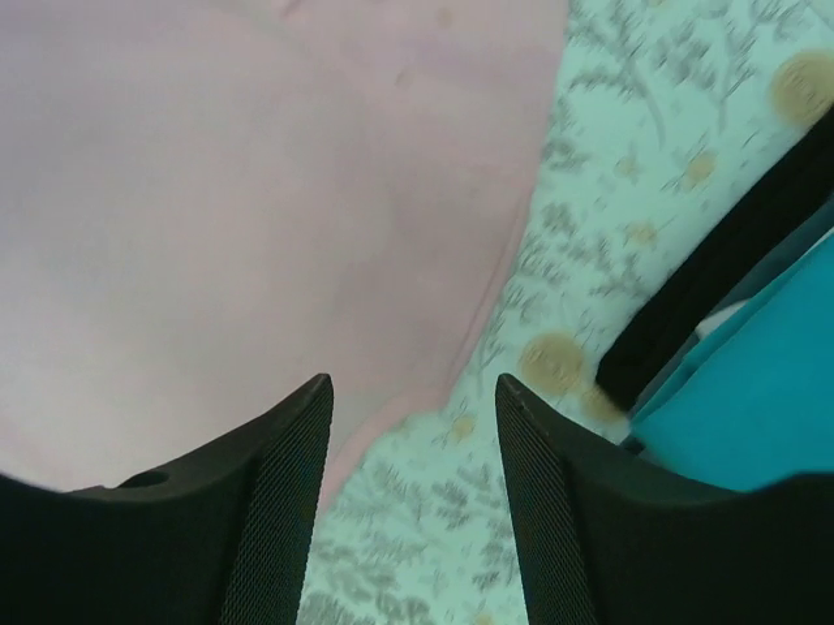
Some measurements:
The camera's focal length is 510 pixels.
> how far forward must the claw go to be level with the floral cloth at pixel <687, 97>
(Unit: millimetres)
192mm
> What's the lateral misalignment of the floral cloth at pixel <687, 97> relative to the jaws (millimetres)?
right 149mm
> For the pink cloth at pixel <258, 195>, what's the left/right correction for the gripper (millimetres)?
left 93mm
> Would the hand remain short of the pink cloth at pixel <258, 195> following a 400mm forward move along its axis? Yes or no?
no
